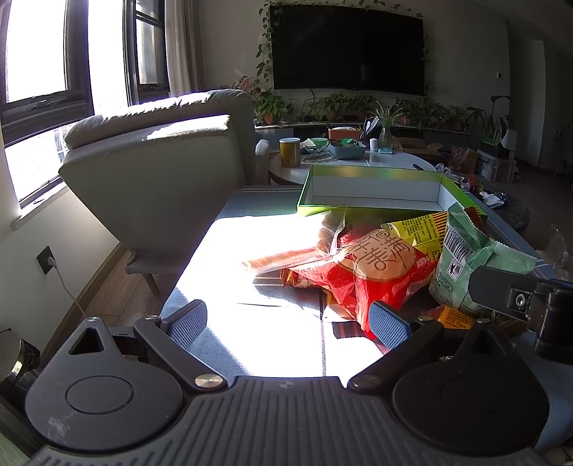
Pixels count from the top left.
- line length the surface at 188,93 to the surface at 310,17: 133.1 cm
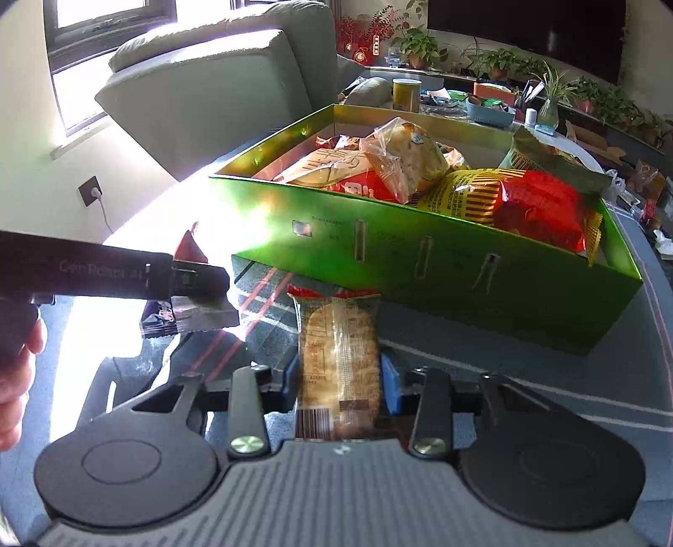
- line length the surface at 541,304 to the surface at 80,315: 31.7 cm
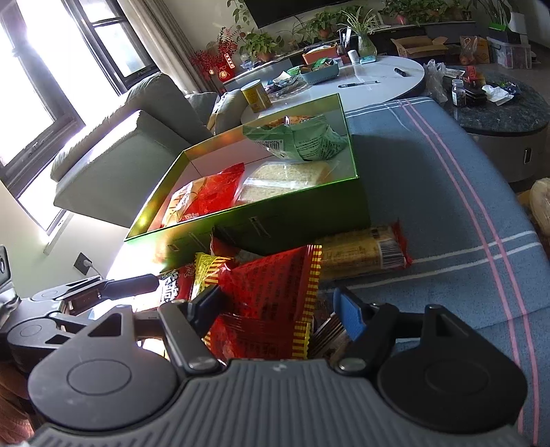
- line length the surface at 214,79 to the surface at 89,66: 118.9 cm
